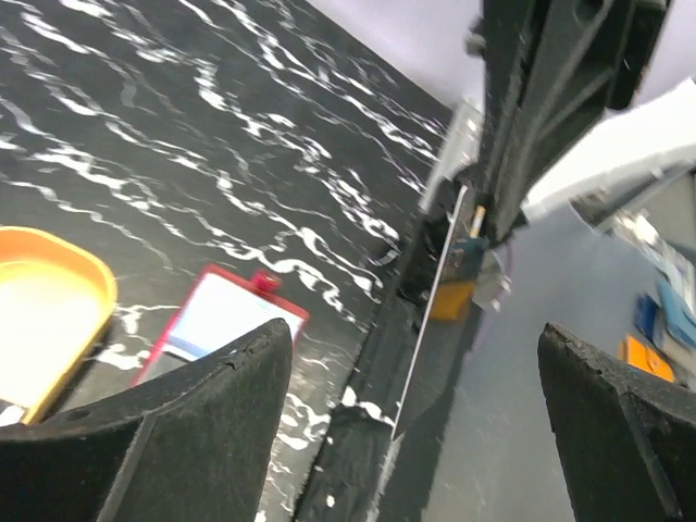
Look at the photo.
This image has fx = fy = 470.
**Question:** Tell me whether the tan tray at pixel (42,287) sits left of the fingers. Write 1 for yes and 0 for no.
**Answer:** 1

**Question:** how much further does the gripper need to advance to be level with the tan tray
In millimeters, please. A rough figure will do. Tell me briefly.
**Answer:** Approximately 134 mm.

